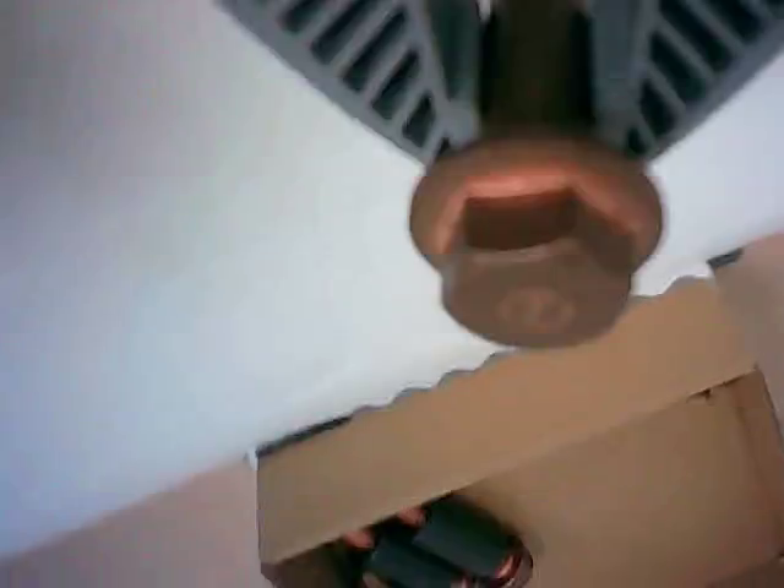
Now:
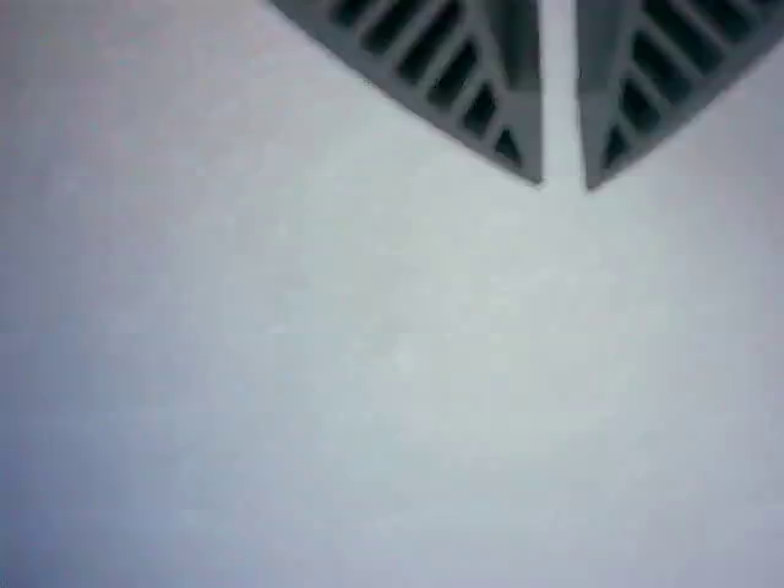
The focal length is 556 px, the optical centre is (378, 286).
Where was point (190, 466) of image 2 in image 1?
out of view
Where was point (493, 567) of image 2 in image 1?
out of view
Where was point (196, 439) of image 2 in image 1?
out of view
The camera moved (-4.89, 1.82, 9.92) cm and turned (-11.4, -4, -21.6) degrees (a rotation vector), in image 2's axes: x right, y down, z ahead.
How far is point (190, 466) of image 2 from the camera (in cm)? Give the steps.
In image 1: out of view, so can't triangulate
Depth by eye ~ 16.0 cm
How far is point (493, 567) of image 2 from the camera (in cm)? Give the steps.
In image 1: out of view, so can't triangulate
Depth by eye ~ 15.4 cm
